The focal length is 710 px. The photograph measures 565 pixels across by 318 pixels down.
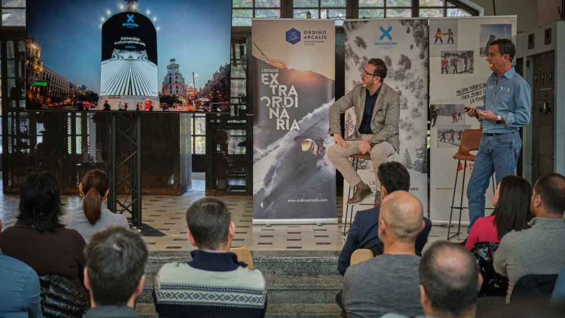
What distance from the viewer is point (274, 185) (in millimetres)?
7688

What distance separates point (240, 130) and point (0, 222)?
6911 millimetres

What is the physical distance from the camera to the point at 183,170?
435 inches

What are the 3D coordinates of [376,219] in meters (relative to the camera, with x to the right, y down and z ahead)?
(0.52, 0.34, 3.96)

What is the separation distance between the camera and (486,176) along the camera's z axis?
238 inches

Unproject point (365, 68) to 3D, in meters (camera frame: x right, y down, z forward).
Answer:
(0.78, -0.85, 6.69)

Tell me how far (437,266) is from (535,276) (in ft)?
4.29

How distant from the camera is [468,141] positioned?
22.9 feet

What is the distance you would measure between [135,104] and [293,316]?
269 cm

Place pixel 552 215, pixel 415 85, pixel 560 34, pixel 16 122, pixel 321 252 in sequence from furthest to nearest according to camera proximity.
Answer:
pixel 16 122 > pixel 560 34 > pixel 415 85 > pixel 321 252 > pixel 552 215

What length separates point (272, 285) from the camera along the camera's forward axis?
5621 mm

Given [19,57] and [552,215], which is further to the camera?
[19,57]

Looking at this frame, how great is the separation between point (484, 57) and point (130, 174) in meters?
3.89

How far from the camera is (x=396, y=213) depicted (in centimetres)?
297

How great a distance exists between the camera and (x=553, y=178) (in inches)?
145

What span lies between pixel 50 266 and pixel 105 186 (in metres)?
1.08

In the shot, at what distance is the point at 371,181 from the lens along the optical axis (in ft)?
25.3

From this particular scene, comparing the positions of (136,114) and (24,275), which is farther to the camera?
(136,114)

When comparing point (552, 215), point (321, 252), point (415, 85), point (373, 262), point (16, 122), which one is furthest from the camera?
point (16, 122)

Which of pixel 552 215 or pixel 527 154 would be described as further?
pixel 527 154

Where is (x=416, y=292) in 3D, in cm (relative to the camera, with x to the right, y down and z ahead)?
(53, 53, 281)

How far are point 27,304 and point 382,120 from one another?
4.08 meters

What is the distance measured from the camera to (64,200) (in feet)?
33.1
